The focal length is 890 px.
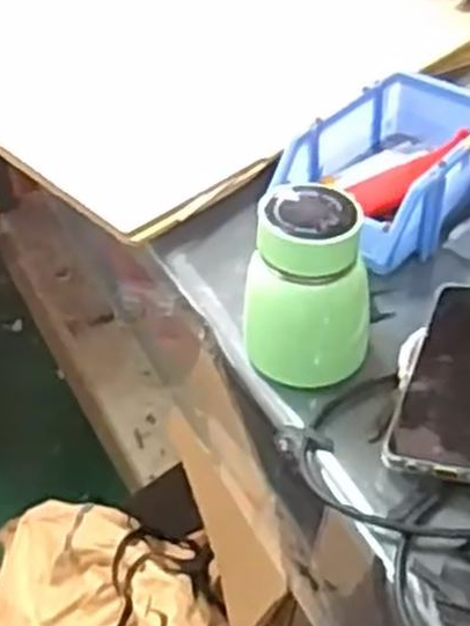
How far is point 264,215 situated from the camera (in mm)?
555

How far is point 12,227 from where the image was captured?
6.107 ft

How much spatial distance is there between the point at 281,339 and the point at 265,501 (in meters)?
0.374

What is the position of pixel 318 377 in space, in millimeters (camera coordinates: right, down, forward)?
(55, 43, 607)

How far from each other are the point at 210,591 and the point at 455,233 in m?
0.537

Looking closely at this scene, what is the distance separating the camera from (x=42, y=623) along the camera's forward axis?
1213 millimetres

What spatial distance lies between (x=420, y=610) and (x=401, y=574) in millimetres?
21

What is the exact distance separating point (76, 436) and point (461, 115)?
1144 mm

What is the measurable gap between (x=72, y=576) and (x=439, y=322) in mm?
735

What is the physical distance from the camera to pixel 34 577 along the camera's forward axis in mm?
1250

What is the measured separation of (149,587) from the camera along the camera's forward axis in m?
1.016

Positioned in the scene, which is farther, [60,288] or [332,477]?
[60,288]

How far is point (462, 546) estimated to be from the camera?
0.519m

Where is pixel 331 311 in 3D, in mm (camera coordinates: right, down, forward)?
(61, -1, 583)

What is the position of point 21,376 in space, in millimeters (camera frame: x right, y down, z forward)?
(-437, 130, 1809)

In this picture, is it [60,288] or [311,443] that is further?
[60,288]

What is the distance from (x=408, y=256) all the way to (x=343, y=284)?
0.421ft

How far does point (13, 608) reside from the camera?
1300 millimetres

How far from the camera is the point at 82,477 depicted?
1651 millimetres

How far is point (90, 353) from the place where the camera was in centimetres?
161.2
